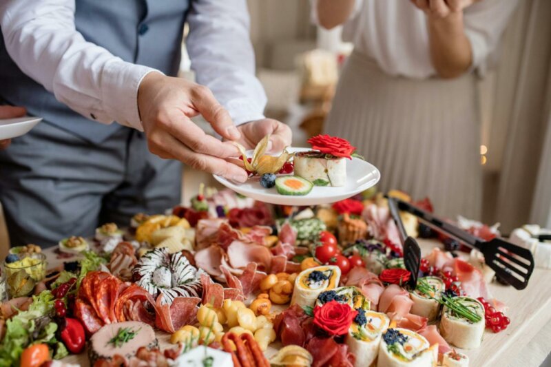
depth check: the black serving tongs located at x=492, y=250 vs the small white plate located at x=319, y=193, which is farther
black serving tongs
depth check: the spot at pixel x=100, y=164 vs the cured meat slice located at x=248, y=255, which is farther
spot at pixel x=100, y=164
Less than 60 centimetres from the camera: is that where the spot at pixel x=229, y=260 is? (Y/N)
N
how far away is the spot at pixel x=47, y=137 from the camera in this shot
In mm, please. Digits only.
1210
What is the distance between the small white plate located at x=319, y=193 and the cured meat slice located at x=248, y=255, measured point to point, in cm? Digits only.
17.2
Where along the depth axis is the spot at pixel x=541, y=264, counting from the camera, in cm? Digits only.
113.1
